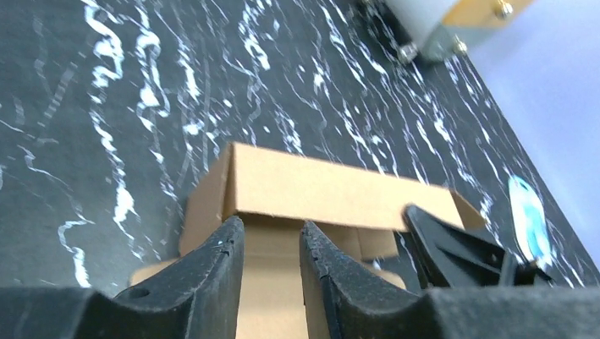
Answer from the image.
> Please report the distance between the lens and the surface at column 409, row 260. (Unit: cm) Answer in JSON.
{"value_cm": 41.0}
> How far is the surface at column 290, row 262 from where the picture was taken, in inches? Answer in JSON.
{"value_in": 12.9}
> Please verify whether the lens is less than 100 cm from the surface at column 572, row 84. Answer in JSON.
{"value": true}
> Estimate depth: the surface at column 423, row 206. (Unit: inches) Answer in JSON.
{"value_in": 12.3}
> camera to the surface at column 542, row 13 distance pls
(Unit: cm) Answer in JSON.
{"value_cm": 72.1}
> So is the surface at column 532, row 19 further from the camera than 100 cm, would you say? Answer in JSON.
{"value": false}
